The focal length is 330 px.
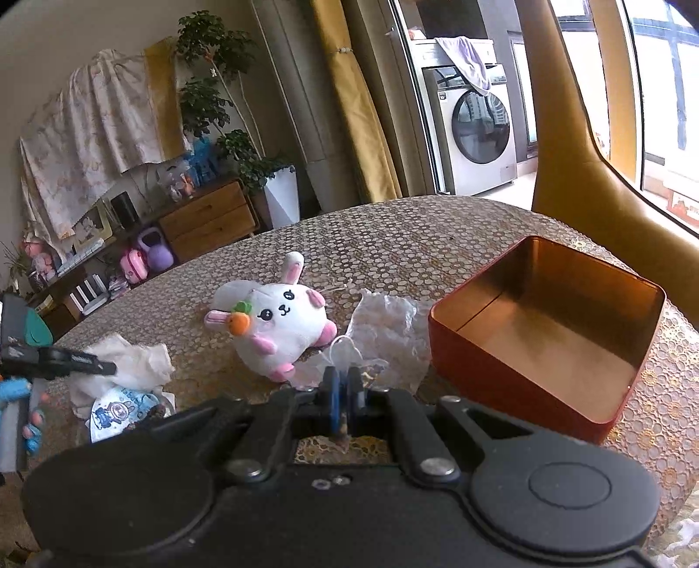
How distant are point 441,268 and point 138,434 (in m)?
0.422

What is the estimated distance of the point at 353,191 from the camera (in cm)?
182.5

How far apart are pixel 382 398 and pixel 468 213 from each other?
532 mm

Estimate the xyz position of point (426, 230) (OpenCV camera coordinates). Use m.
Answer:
(0.138, -0.117, 0.536)

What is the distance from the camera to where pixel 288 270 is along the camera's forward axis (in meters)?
0.344

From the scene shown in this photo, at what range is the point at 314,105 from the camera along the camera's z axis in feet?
4.954

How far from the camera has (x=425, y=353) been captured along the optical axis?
0.321 meters

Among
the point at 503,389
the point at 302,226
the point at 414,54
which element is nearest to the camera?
the point at 503,389

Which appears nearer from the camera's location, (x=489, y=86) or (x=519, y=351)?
(x=519, y=351)

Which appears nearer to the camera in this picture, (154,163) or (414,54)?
(414,54)

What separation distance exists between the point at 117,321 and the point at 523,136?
8.069 feet

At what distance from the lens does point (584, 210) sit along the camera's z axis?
1.898ft

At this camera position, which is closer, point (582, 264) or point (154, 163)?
point (582, 264)

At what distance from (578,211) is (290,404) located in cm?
79.1

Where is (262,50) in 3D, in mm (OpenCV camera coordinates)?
(-461, -1392, 1386)

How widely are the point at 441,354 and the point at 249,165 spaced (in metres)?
1.705

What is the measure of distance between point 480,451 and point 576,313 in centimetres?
32.8

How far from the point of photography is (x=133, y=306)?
2.097ft

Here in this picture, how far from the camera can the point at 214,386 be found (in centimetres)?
36.6

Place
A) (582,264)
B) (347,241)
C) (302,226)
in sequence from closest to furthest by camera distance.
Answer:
(582,264) < (347,241) < (302,226)

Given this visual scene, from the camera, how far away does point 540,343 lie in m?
0.285

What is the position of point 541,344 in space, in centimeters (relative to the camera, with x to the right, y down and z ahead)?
(19.7, 4.6, 28.3)

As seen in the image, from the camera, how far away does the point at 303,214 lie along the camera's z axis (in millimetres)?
2042
